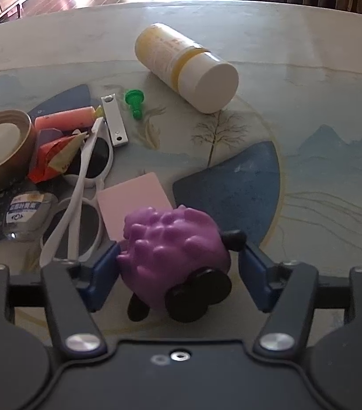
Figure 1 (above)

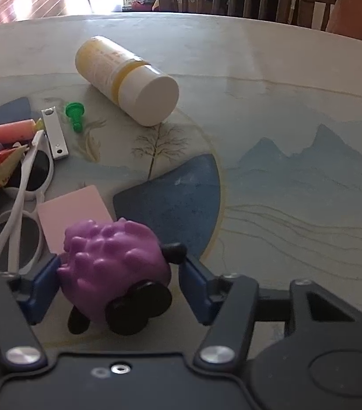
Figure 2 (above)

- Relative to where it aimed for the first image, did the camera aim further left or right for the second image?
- right
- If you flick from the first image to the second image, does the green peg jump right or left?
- left
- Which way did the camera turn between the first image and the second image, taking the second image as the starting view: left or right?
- left
